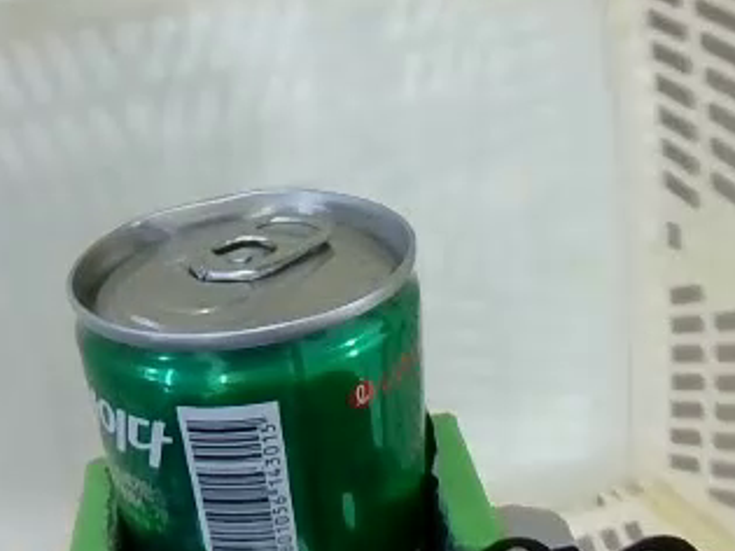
What margin of depth does the point at (596,521) have over the green can @ (255,430)? Give it in cm.
=> Around 22.7 centimetres
What margin of depth does the point at (528,47) have over the point at (234,512)? Give it in cm.
=> Around 19.2 centimetres
Estimate the distance from the camera to the point at (199,430). Give it in cm.
=> Around 10.9 centimetres
Give the 3D distance separating the point at (199,430) and the point at (234,512). Give it in cm.
=> Around 1.3 centimetres
From the camera, how far is the point at (201,243)? Give it in cm.
=> Around 12.9 centimetres
For this image, is the point at (106,416) less than 20 centimetres away from the camera?
=> Yep
Would you say the point at (117,461) sits under 20 centimetres away from the camera?
=> Yep
